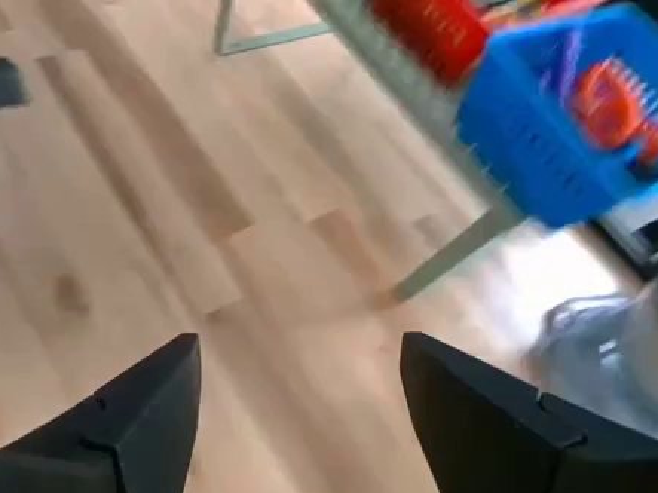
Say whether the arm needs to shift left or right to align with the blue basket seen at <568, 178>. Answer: Hmm, right.
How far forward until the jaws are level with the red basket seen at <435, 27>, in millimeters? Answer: About 234 mm along the axis.
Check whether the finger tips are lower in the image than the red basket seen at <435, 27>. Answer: Yep.
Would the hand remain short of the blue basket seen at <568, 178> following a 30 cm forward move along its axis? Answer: Nope
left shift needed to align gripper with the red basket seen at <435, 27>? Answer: Nope
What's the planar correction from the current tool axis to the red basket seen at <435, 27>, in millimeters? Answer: You'd move 94 mm to the right and 90 mm up.
